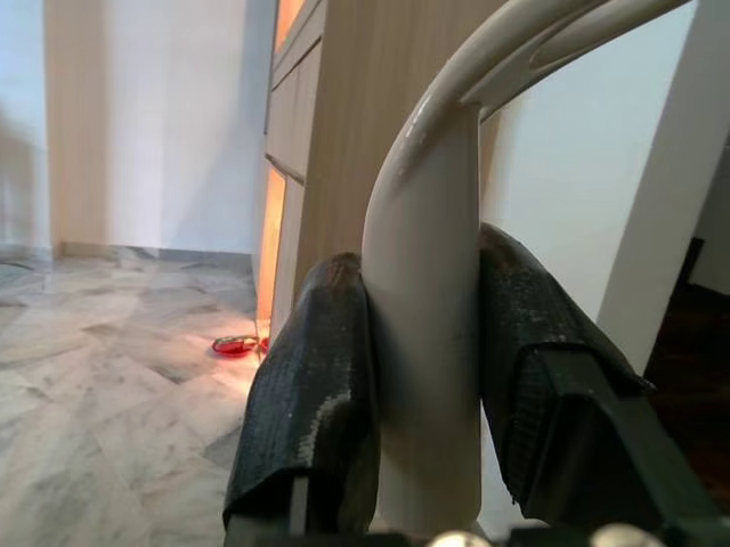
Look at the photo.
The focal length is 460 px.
The point at (428, 437) lies at roughly 7.9 cm from the camera.
The real-world distance between the point at (403, 292) and the point at (605, 274) is approximately 78.1 cm.
The 3D distance between the point at (25, 527) and the point at (428, 437) comes to 116.8 cm.
By my estimate, the point at (25, 527) is 90.7 cm from the camera.
Of the point at (619, 217) and the point at (403, 292), the one nearer the lens is the point at (403, 292).
The z-distance from the camera to the point at (574, 148) is 81.8 cm.
Between the point at (422, 169) and the point at (605, 274), the greater distance from the camera belongs to the point at (605, 274).
